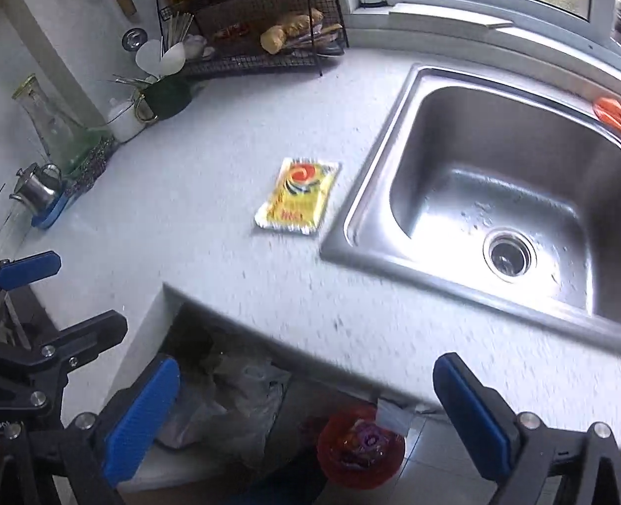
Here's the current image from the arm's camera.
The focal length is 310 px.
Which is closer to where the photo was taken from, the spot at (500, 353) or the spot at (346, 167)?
the spot at (500, 353)
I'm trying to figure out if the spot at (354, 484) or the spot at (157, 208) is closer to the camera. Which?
the spot at (157, 208)
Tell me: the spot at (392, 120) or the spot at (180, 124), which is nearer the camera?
the spot at (392, 120)
